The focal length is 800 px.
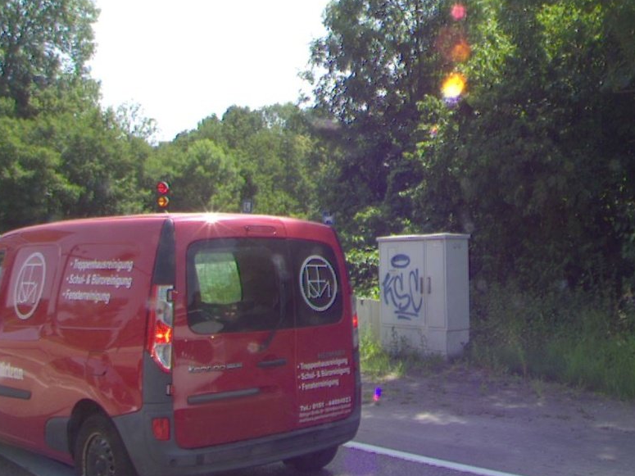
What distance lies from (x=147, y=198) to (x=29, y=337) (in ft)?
192

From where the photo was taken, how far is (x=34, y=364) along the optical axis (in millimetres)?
5463

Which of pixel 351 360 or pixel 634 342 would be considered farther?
pixel 634 342

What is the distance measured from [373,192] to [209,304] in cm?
1552

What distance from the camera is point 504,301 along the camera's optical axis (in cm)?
1227

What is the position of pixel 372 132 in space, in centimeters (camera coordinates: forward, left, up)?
(1860, -130, 234)

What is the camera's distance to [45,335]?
5349 millimetres

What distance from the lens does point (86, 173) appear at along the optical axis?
56607 mm

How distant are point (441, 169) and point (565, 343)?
4.56 m

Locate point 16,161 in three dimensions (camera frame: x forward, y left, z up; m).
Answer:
(51.79, 18.34, 4.49)

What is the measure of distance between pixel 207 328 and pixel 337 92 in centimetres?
1564

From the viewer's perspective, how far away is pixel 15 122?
183 ft

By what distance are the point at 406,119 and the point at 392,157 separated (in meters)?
1.01

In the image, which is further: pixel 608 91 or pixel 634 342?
pixel 608 91

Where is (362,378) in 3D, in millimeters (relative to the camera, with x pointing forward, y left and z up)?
(5512, -319, -931)

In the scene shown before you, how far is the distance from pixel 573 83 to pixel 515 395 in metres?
7.01

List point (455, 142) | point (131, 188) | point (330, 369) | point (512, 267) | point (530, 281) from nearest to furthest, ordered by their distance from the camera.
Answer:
point (330, 369) < point (530, 281) < point (455, 142) < point (512, 267) < point (131, 188)

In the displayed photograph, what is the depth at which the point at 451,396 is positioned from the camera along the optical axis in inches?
342

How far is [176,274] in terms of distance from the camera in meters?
4.66

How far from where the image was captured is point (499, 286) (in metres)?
12.6

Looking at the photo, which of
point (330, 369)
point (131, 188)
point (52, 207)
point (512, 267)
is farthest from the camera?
point (131, 188)

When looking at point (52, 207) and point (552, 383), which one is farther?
point (52, 207)

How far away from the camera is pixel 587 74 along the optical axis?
1323cm
